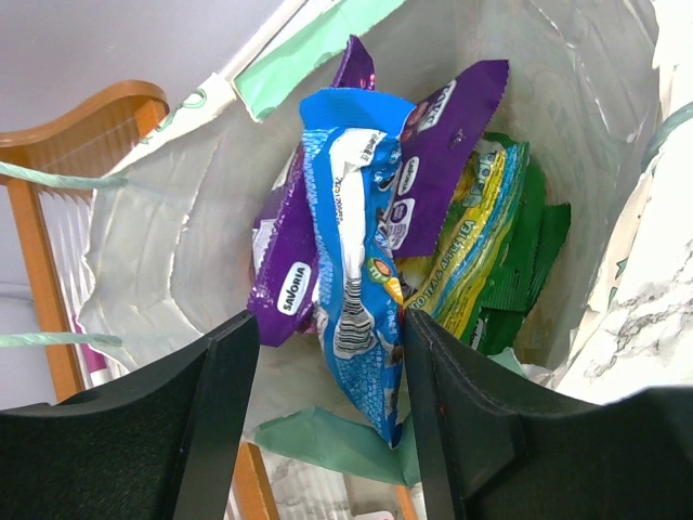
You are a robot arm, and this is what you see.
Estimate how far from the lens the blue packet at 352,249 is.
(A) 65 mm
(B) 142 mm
B
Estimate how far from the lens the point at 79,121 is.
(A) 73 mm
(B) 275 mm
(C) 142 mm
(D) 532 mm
B
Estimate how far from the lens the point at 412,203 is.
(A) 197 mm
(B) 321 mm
A
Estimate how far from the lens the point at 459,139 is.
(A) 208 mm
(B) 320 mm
A
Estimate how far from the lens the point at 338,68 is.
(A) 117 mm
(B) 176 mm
B
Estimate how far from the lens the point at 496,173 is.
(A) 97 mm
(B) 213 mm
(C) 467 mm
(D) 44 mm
B
